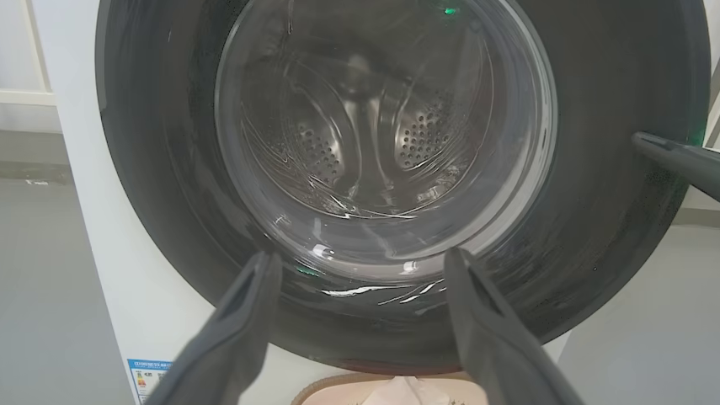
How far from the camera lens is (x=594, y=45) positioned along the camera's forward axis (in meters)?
0.368

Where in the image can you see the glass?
(378, 111)

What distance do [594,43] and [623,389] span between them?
702 mm

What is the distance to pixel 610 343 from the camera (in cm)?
86.9

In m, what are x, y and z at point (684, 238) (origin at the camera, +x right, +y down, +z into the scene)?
(1.120, 0.124, 1.365)

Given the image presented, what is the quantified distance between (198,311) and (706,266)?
4.846 ft

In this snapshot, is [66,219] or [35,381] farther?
[66,219]

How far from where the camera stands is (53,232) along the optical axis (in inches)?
37.29

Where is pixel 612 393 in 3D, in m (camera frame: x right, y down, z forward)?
(0.482, 0.364, 0.742)

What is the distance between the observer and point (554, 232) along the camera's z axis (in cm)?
41.4

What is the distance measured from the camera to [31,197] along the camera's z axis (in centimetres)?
108.0

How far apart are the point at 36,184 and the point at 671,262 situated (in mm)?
1917

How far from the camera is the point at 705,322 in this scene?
0.984 m

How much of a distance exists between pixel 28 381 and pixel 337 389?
0.491m

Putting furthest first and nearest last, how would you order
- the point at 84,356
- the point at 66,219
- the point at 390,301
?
the point at 66,219, the point at 84,356, the point at 390,301

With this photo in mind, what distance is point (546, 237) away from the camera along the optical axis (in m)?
0.417

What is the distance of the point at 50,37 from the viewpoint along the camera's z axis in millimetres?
347

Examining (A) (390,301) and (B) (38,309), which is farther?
(B) (38,309)
